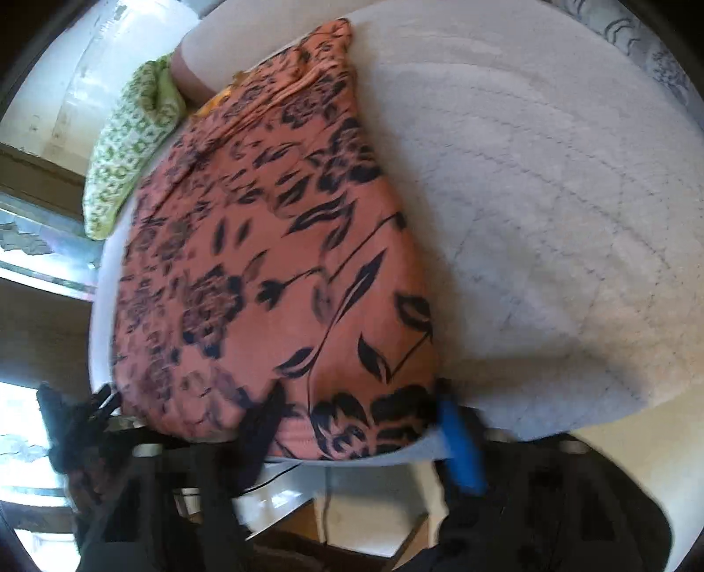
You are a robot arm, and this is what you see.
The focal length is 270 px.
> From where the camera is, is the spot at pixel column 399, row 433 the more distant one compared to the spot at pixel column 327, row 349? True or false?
false
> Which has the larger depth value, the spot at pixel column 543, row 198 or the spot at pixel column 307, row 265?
spot at pixel column 307, row 265
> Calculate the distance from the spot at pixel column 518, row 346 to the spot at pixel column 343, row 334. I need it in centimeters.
7.9
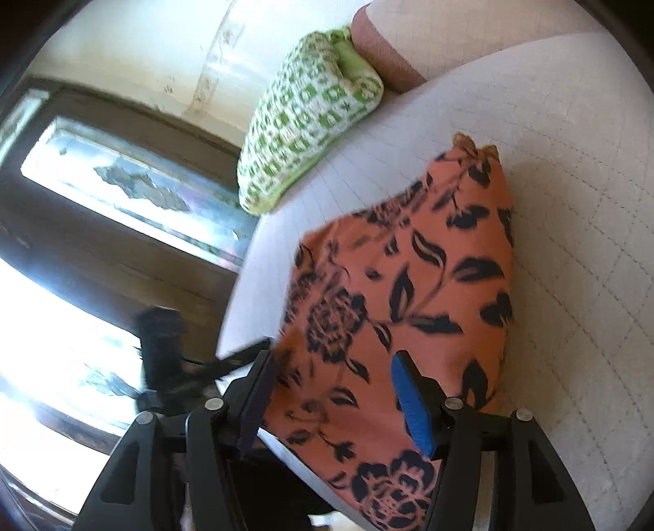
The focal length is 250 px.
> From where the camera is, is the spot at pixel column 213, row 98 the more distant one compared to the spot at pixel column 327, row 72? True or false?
true
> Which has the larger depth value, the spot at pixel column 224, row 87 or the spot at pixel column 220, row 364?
spot at pixel column 224, row 87
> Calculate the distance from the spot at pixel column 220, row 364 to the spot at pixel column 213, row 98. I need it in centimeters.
122.4
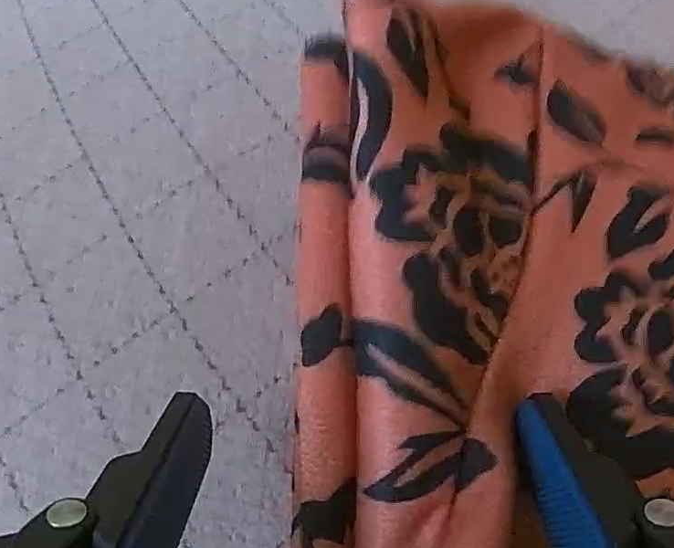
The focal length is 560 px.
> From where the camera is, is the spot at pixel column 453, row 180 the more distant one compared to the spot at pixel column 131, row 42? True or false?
false
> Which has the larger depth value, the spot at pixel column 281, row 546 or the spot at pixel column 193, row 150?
spot at pixel column 193, row 150
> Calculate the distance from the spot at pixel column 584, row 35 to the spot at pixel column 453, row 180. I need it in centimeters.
19.5
